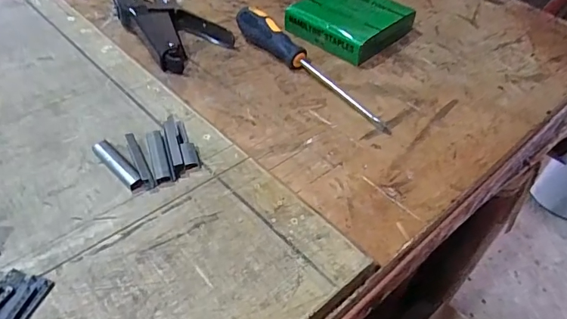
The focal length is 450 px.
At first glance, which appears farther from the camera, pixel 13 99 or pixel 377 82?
pixel 377 82

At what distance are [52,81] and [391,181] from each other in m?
0.319

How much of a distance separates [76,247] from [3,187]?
0.269ft

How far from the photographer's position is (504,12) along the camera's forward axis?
672 millimetres

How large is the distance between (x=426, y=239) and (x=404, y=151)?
0.090m

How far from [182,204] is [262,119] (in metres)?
0.143

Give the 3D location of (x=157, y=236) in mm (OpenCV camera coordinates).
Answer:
(-84, 51, 302)

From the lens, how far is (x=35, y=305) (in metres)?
0.258

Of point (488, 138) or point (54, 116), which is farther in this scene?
point (488, 138)

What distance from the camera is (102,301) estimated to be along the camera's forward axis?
26.6 cm

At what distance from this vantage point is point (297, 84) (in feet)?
1.598

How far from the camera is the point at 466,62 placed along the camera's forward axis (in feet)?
1.816

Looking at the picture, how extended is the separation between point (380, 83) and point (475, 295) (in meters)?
0.968

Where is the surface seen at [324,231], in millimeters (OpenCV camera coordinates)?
(29, 50, 315)

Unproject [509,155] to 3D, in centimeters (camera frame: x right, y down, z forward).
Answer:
(22.0, -0.4, 44.2)

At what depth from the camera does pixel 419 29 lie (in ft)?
2.006

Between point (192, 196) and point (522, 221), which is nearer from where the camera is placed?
point (192, 196)

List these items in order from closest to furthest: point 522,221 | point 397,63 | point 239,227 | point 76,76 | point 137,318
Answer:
point 137,318 → point 239,227 → point 76,76 → point 397,63 → point 522,221

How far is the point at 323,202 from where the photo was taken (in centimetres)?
36.5

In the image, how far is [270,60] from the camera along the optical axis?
0.518 meters

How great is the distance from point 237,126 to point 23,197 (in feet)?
0.607

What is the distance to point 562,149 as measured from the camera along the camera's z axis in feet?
2.402

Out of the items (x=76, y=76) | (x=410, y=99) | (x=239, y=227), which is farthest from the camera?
(x=410, y=99)
